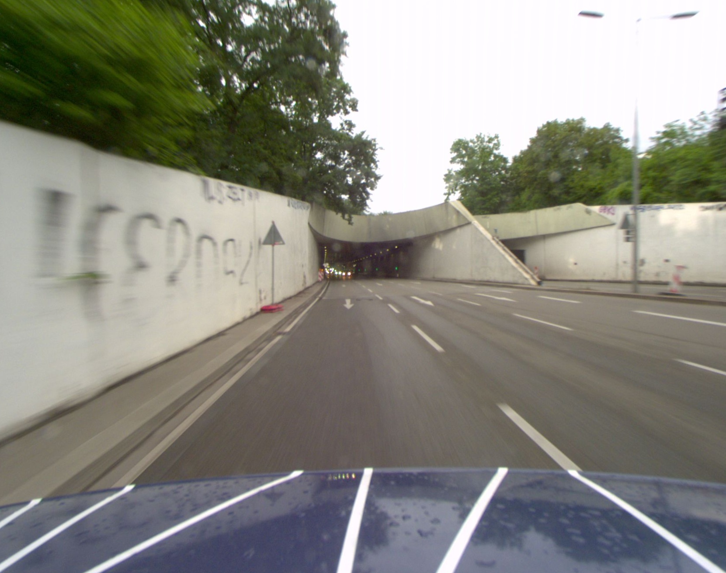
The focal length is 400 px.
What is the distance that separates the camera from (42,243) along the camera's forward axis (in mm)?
3869

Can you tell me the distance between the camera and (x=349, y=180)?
1631 inches

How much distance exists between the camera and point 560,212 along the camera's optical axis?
41.3 m

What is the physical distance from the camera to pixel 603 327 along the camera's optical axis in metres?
9.64

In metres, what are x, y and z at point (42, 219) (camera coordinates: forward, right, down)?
(3.85, -3.09, -0.65)

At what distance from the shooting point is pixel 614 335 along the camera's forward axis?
856 cm

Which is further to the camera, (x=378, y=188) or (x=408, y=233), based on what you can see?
(x=408, y=233)

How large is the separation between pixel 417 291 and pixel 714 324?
16922 mm

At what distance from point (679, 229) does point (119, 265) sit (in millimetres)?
34595

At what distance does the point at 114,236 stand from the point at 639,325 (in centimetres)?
1099

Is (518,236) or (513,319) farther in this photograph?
(518,236)

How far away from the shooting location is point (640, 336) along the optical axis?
8410 mm

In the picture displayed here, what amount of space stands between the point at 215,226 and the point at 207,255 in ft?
2.91

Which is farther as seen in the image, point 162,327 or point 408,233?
point 408,233

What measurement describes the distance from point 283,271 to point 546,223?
35951mm

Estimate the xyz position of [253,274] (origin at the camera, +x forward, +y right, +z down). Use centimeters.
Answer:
(1217, -334, -36)

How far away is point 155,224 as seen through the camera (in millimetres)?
6049

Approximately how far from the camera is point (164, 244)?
20.5 ft

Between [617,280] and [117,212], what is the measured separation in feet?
126

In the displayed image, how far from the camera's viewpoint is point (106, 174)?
4849 millimetres

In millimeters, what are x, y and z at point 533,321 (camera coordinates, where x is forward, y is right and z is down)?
(11035, 4720, 950)

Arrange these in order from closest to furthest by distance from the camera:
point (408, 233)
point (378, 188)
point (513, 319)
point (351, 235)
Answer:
point (513, 319) < point (378, 188) < point (408, 233) < point (351, 235)

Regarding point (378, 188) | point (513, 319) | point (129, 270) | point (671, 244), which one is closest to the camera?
point (129, 270)
